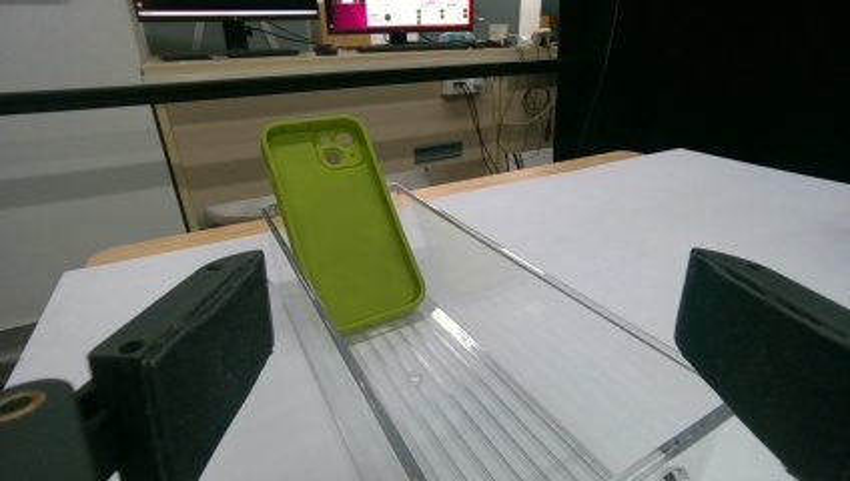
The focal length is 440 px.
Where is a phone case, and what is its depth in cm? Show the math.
Position in the image: (349, 245)
Endpoints: (303, 121), (379, 321)
Size in pixels = √((379 − 303)² + (321 − 121)²) = 214 px
Physical size ≈ 15.3 cm
Depth = focal length × physical size / size in pixels = 440 × 15.3 / 214 = 31.5 cm
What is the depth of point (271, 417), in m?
0.220
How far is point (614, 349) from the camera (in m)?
0.168
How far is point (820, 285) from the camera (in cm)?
31.8
